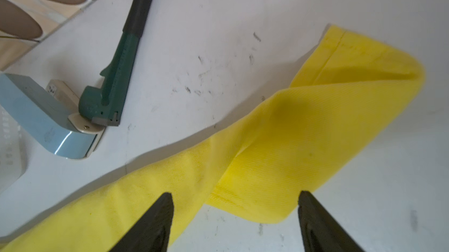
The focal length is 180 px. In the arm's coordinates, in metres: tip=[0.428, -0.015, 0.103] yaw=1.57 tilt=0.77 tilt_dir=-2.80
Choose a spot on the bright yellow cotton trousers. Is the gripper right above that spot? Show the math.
Bright yellow cotton trousers: at (276, 154)
Spot straight below the gripper: (258, 181)
Offset right in the image ≈ 0.018 m
Offset up in the image ≈ 0.023 m
Image right, in the arm's axes = (cos(yaw), sin(yaw)) = (cos(1.57), sin(1.57)) = (0.001, 1.000)
Image up, in the arm's axes = (-sin(yaw), cos(yaw)) = (-1.000, 0.001)
Move = offset right × image right + offset up × image up = 0.018 × (0.001, 1.000) + 0.023 × (-1.000, 0.001) = (-0.023, 0.018) m
New position = tip + move = (0.428, -0.015) + (-0.023, 0.018) = (0.405, 0.003) m
Length of the move = √((-0.023)² + 0.018²) = 0.029 m
Lined up (within 0.02 m)? 0.029 ≥ 0.02, so no
